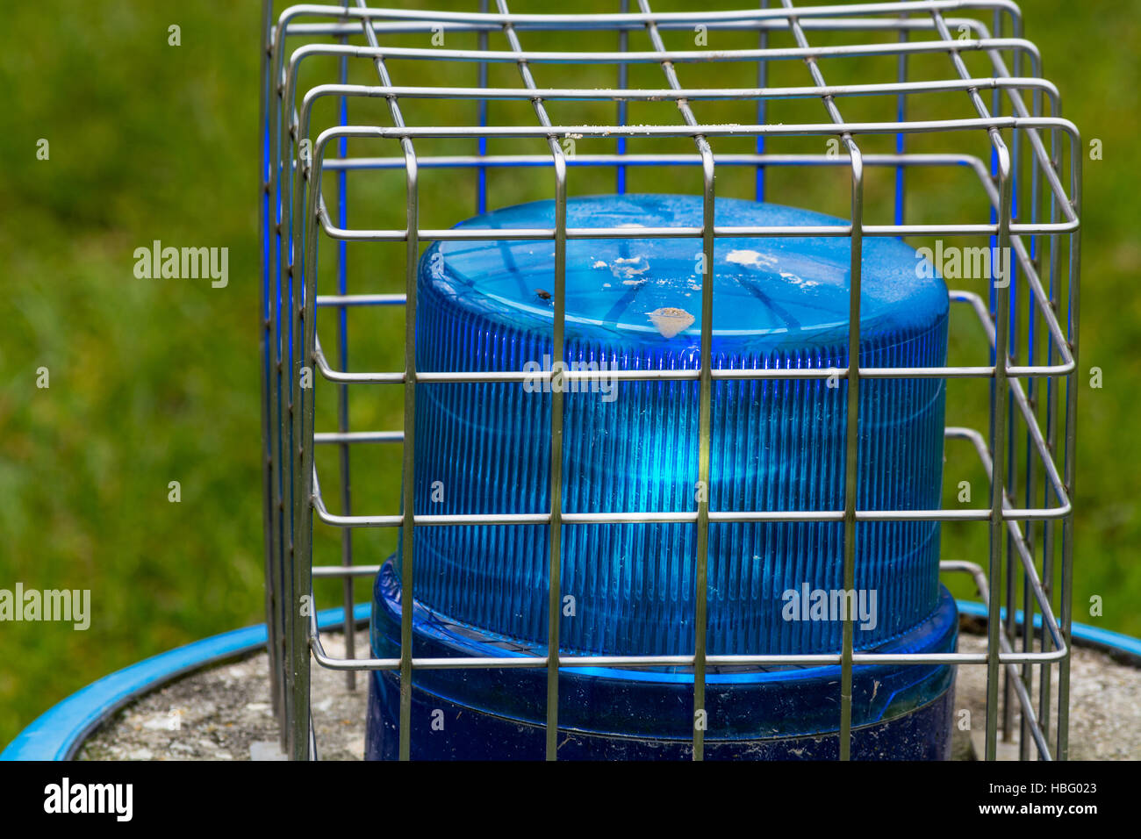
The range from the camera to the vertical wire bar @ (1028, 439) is 0.78 m.
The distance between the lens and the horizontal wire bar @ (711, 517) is 0.68 m.
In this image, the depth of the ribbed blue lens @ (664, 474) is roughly 0.71 m.
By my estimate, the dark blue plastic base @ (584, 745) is 0.73 m from the camera.
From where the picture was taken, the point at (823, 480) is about 0.72 m away.
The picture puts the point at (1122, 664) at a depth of 0.91 m.
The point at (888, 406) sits 0.73 m from the camera.
